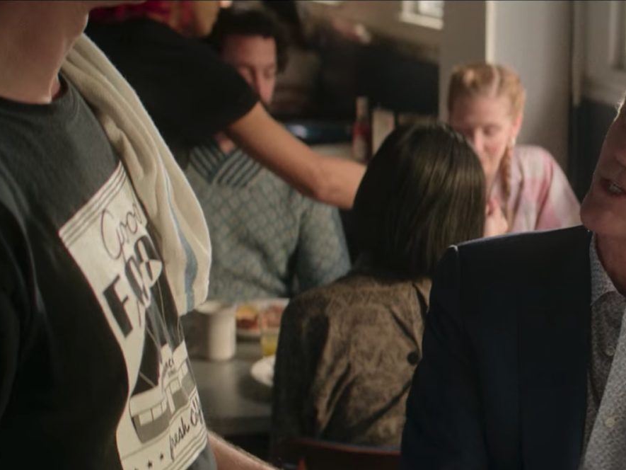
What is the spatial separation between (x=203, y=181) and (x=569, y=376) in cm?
215

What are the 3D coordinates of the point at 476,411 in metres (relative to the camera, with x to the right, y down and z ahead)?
(0.22, 0.24, 1.47)

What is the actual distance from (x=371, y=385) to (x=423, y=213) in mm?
360

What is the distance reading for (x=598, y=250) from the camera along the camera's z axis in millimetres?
1499

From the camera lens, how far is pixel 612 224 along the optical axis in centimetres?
137

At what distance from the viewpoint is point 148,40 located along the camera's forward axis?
253cm

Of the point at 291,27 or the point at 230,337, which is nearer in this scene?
the point at 230,337

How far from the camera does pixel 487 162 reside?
3.09 metres

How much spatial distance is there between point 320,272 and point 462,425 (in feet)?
6.59

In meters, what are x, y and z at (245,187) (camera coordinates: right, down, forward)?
(-0.21, -0.15, 3.46)

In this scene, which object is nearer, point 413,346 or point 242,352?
point 413,346

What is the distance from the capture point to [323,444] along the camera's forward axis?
1.91 meters

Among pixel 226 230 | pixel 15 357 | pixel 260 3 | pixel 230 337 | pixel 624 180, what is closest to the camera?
pixel 15 357

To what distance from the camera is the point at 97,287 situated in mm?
838

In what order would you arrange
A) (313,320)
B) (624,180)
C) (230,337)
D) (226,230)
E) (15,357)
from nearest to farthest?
(15,357), (624,180), (313,320), (230,337), (226,230)

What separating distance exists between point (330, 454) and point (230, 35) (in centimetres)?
214

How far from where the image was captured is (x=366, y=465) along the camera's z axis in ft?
6.19

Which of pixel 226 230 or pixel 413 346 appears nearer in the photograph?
pixel 413 346

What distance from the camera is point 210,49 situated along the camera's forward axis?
256 centimetres

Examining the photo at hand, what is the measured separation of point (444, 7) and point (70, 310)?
3.44 metres

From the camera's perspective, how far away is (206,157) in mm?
3404

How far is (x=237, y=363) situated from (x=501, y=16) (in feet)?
5.85

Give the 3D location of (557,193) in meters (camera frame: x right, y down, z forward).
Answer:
(0.73, -0.12, 3.28)
